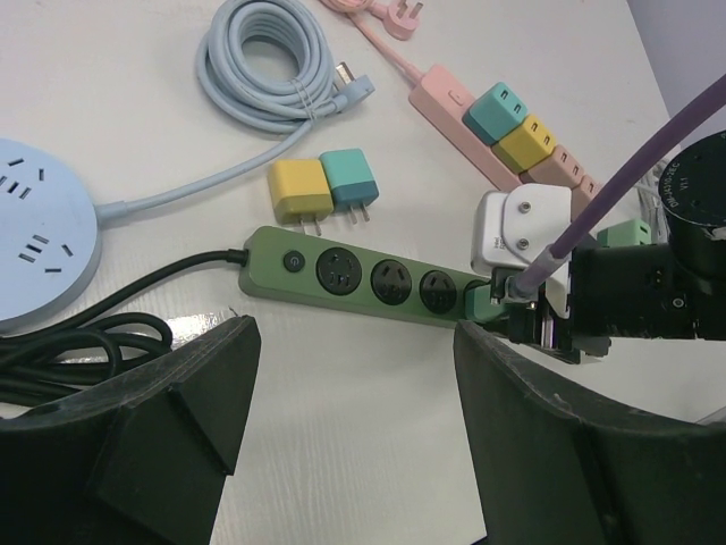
With pixel x growing to the right, is the x of the plug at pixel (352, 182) minus the x of the teal adapter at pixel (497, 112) negative or positive?
negative
Would a gripper nudging the teal adapter straight to the image's closest side edge push it right or left?
right
